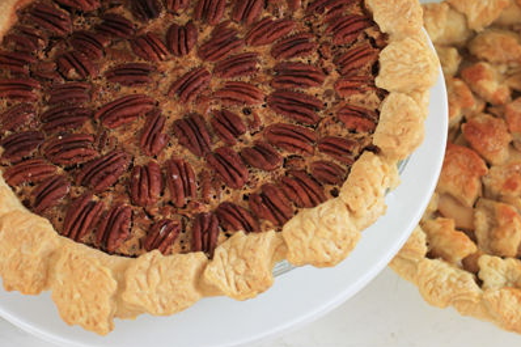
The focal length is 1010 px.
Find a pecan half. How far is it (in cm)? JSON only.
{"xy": [125, 110], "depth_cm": 53.4}
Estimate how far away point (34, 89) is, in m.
0.540
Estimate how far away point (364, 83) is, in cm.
54.5
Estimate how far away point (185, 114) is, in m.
0.539
